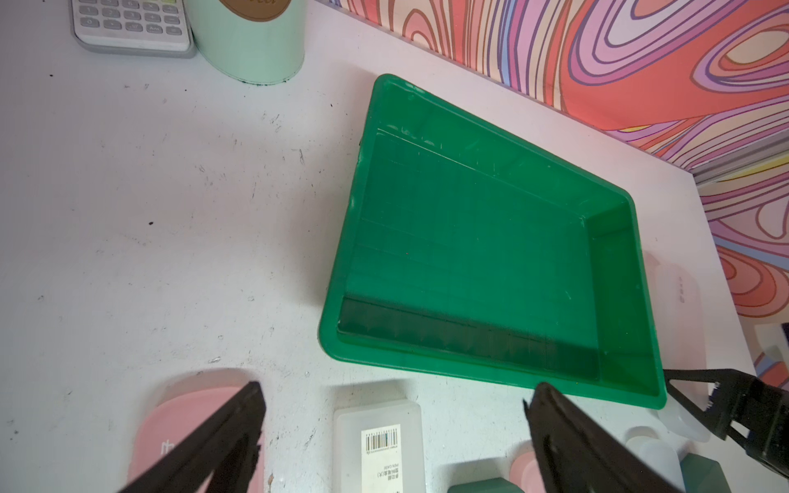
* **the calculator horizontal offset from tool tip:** 23.7 cm to the left.
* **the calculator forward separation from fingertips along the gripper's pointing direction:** 22.2 cm.
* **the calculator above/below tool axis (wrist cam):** 13.5 cm up.
